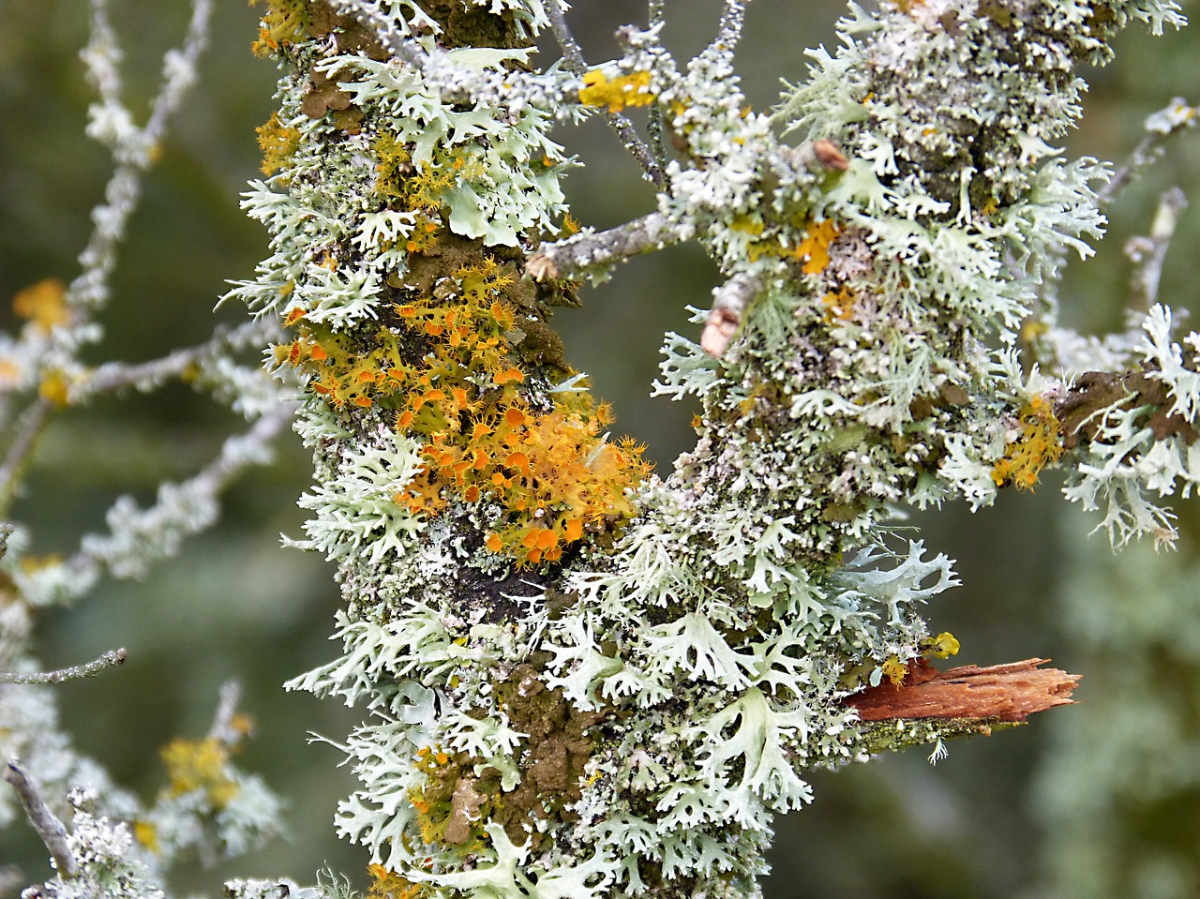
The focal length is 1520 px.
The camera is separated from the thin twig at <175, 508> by 32.2 centimeters.
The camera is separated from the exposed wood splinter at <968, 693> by 21.1 centimeters.
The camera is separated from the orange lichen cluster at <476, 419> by 21.7 centimeters.
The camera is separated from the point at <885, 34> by 19.9 centimeters.
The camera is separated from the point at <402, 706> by 21.9 centimeters.
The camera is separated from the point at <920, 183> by 19.8 centimeters.
